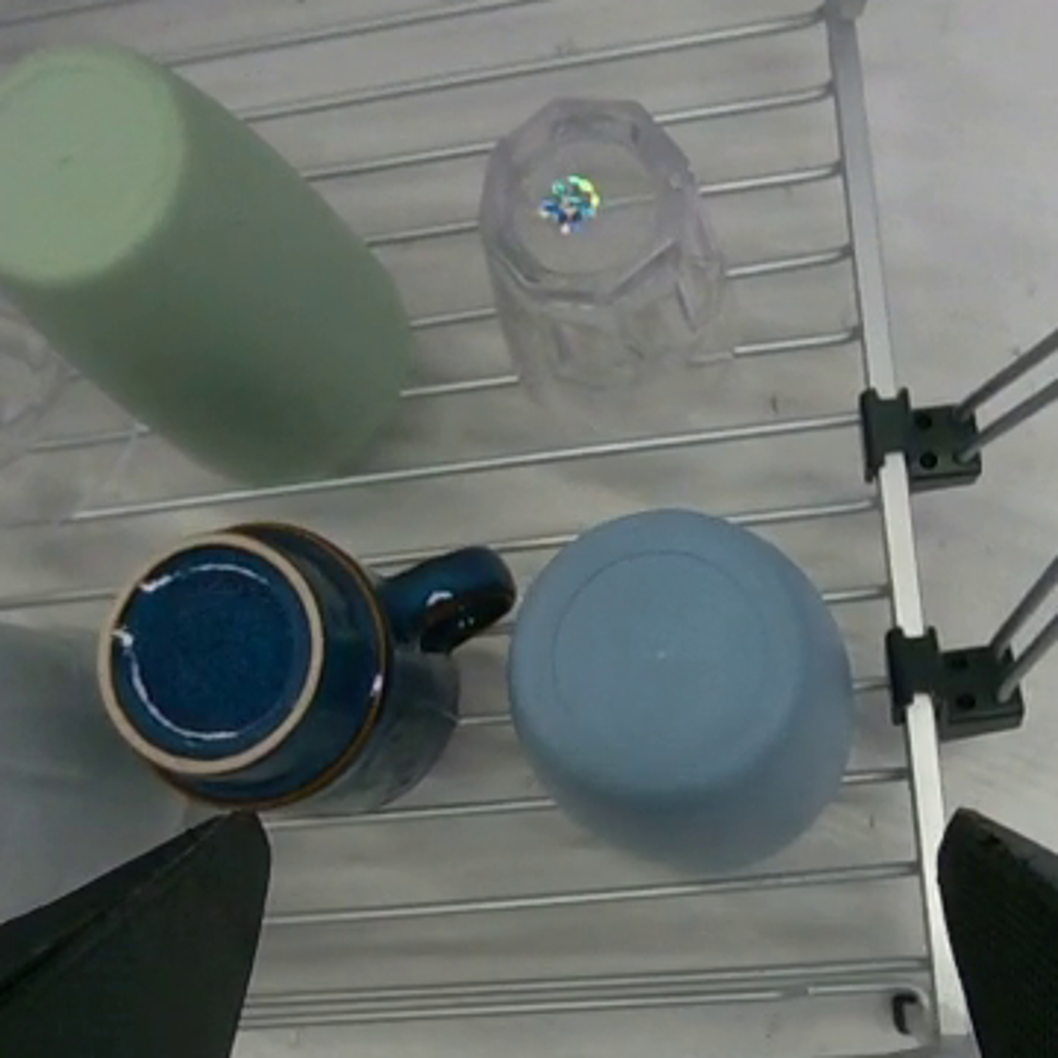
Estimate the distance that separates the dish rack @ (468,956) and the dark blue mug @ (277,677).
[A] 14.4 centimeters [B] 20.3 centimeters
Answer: [A]
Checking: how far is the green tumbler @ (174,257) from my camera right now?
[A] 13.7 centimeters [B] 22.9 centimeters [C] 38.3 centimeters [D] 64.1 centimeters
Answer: [B]
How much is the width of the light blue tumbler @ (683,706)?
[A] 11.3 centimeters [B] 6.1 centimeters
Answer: [B]
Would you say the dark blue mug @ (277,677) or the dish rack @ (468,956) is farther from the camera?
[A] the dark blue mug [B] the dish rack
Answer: [B]
